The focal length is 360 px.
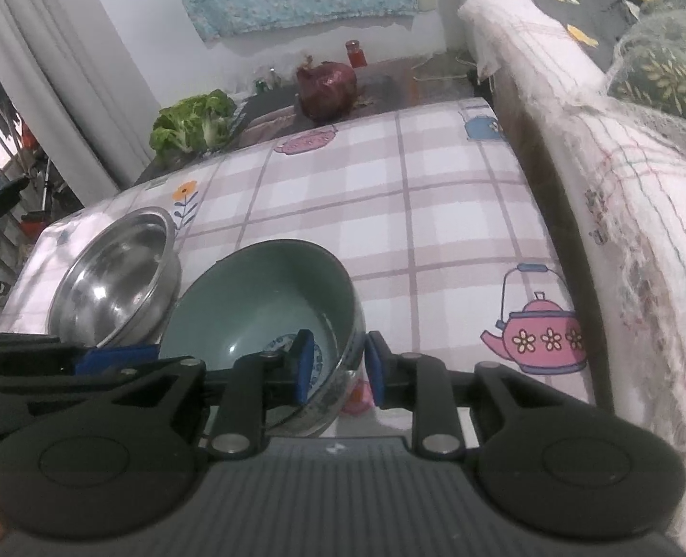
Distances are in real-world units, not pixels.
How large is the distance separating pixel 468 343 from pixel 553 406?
12.6 centimetres

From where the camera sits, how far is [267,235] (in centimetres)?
30.0

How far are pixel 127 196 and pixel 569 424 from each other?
574mm

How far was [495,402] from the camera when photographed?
0.230 ft

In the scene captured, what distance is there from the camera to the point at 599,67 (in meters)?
0.23

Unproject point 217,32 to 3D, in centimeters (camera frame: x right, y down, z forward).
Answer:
(-72.9, -141.7, 161.8)

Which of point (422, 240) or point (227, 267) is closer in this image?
point (227, 267)

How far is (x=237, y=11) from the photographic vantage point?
1.47 metres

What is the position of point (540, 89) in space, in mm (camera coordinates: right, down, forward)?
(168, -156, 236)

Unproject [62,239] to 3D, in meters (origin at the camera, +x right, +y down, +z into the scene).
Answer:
(-0.481, -0.058, 0.473)

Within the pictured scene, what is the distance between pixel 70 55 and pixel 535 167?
189.9cm

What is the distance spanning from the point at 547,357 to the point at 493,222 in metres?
0.11

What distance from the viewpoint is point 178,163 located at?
601 mm

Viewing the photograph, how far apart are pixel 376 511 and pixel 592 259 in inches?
8.11

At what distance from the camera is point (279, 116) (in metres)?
0.58

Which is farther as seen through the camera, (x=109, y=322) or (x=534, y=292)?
(x=109, y=322)

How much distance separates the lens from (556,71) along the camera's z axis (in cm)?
23.0

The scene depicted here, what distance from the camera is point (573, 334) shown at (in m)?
0.18

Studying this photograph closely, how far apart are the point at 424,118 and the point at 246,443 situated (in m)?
0.36

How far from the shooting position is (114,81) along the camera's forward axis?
1273mm

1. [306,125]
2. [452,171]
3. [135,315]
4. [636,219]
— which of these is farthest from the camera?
[306,125]

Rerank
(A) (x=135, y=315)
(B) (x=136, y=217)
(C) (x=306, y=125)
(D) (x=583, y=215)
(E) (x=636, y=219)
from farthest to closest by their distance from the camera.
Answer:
(C) (x=306, y=125), (B) (x=136, y=217), (A) (x=135, y=315), (D) (x=583, y=215), (E) (x=636, y=219)

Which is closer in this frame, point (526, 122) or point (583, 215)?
point (583, 215)
